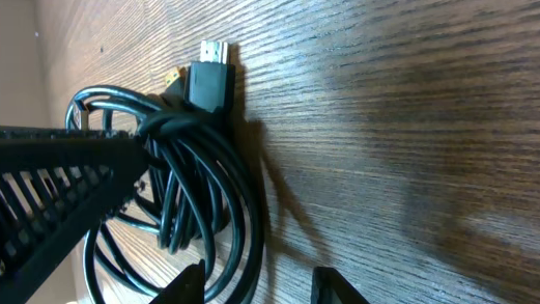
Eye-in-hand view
Depth to point <148, 254>, please. Answer in centimetres. Leave out the unit.
30
Nearer to camera: point <186, 153>, or point <24, 236>?
point <24, 236>
I need to know which is nearer the camera, point <410, 152> or point <321, 112>.
point <410, 152>
Estimate how far from the lens point <367, 191> is. Answer in centimetres. Leave out the unit.
11
Need depth of point <86, 136> from the camera. Answer in centimetres. Leave out the unit.
12
Taking depth into account, what's the distance between point <24, 236> and point <367, 191> (centimetres)? Leave out the unit.
11
In the actual world, point <186, 153> is how far from point <148, 254> (centimetres)? Leave out the unit.
18
